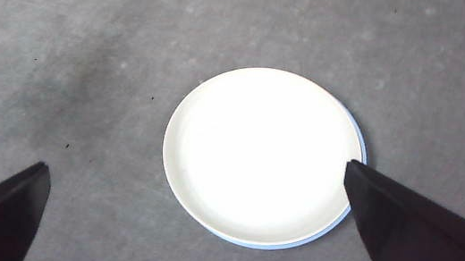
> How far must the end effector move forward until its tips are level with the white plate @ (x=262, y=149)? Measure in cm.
28.6 cm
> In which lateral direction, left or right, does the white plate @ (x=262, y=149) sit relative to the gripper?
right
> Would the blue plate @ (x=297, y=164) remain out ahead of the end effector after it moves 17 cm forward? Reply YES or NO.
YES
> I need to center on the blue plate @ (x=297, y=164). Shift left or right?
right
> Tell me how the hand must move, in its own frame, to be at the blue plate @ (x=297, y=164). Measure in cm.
right 10.7 cm; down 17.1 cm; forward 26.4 cm
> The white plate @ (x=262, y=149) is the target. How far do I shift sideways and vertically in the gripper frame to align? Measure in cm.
right 7.3 cm; down 16.7 cm
